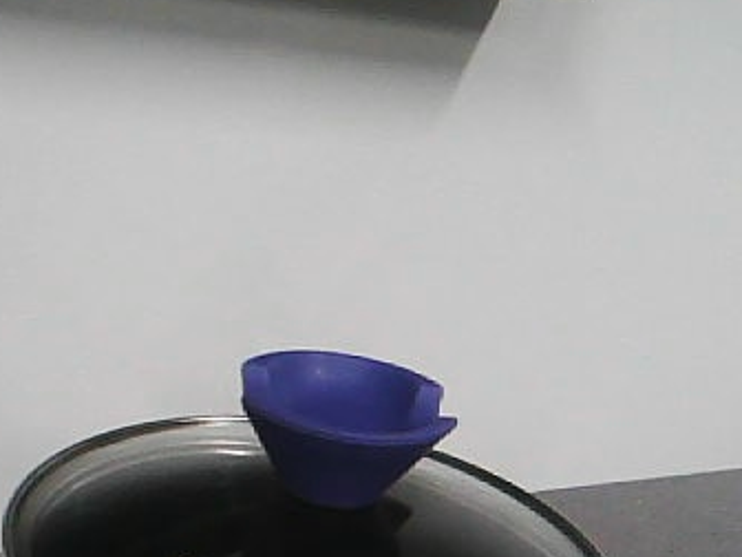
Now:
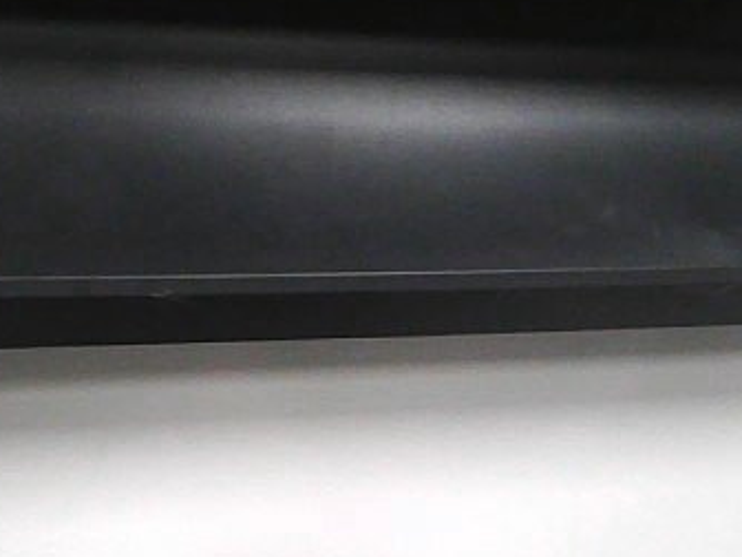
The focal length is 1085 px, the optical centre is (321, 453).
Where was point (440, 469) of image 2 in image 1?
[141, 85]
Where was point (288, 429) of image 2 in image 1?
out of view
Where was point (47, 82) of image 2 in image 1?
out of view
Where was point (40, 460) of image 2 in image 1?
out of view
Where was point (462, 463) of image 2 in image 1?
[162, 82]
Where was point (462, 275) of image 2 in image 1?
out of view
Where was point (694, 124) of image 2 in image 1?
out of view
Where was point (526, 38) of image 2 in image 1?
out of view
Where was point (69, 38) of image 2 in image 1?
out of view
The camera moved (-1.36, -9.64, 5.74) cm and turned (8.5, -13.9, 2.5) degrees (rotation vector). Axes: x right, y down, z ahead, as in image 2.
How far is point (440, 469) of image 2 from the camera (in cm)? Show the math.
In image 1: (141, 85)
Lens distortion: small
Corrected for the turn = (141, 85) rotated by (-8.5, 13.9, -2.5) degrees = (396, 263)
Parallax in y = 263 − 469 = -206 px
Pixels from centre = 263 − 453 = -190 px
Depth = (focal length × move down − pixels from centre × move ahead) ÷ parallax = (1085 × (-9.64) − (-190) × 5.74) ÷ (-206) = (-10459.4 − (-1090.6)) ÷ (-206) = -9368.8 ÷ (-206) = 45.5 cm
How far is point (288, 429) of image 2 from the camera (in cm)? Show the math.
In image 1: out of view, so can't triangulate
Depth by eye ≈ 44.0 cm
